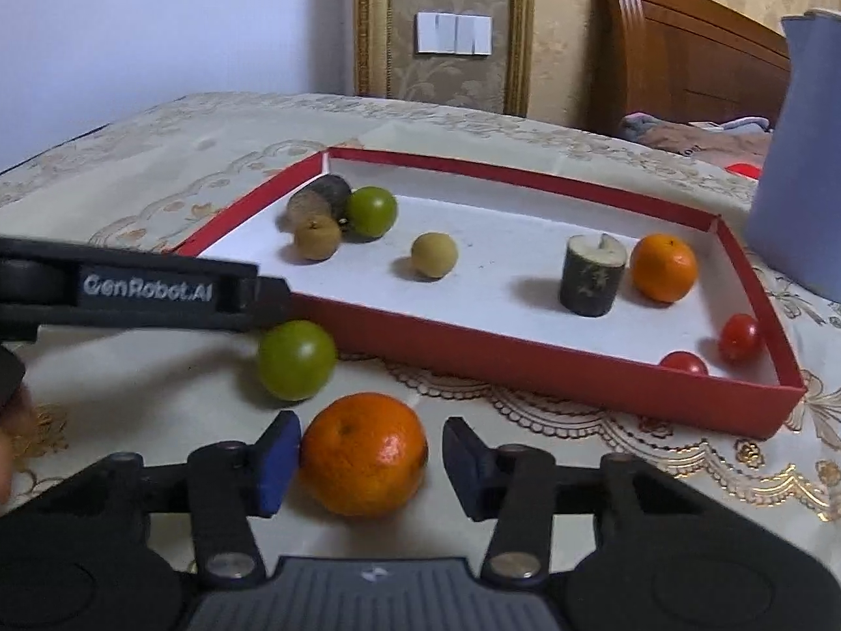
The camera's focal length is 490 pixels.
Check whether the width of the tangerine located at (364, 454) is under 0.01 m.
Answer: No
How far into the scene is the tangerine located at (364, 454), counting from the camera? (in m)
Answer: About 0.119 m
